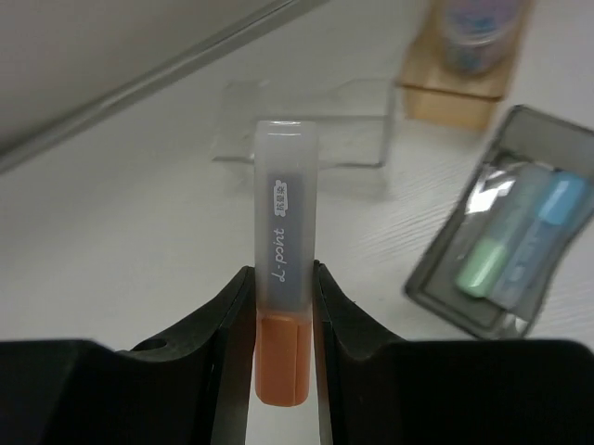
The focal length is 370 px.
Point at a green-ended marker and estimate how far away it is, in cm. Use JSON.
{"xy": [483, 264], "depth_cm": 28.2}
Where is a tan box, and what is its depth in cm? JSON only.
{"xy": [464, 94], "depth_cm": 27.0}
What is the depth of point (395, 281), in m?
0.324
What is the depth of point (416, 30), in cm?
36.0
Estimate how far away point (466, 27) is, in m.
0.292
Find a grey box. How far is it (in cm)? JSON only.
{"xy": [436, 292], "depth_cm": 31.0}
